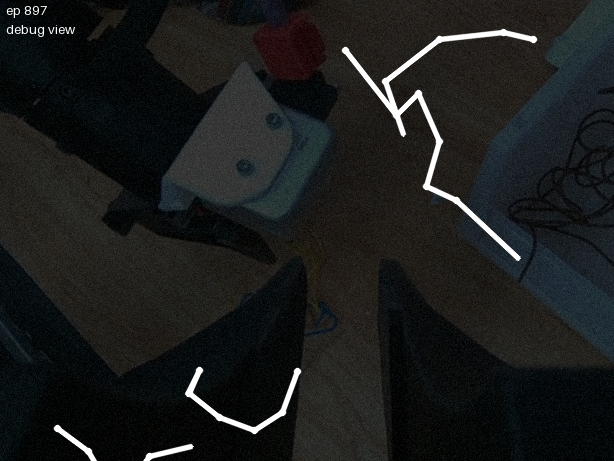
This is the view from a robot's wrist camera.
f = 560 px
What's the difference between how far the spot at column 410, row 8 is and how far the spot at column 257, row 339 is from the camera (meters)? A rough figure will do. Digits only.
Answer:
0.32
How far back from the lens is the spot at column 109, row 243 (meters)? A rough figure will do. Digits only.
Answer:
0.46
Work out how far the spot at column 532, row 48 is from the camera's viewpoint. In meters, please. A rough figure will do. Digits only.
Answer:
0.36
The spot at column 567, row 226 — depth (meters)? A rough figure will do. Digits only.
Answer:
0.31
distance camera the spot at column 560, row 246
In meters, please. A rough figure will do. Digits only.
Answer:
0.31
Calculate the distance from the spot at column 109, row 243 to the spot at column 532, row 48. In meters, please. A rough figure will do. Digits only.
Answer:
0.35
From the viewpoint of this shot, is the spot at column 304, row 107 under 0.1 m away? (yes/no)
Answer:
No
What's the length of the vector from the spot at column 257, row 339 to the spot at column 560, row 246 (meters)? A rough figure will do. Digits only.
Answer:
0.27
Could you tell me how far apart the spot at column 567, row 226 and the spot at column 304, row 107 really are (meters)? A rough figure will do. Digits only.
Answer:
0.19
